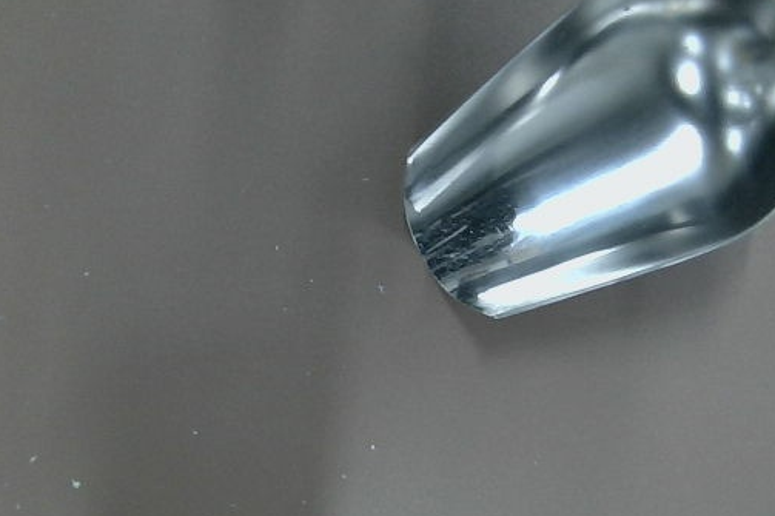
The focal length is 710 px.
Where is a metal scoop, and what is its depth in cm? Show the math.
Position in the image: (620, 142)
Edge pixels: (585, 0), (758, 223)
Size in the image = √((758 − 585)² + (223 − 0)²) = 282 px
Physical size ≈ 9.7 cm
Depth = focal length × physical size / size in the image = 710 × 9.7 / 282 = 24.4 cm
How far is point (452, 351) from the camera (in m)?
0.283
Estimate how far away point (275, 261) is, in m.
0.280
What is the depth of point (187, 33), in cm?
27.5
